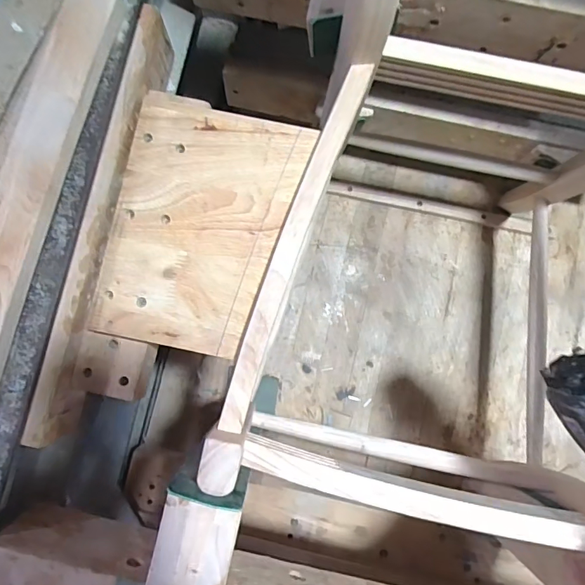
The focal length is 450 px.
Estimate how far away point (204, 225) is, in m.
0.43
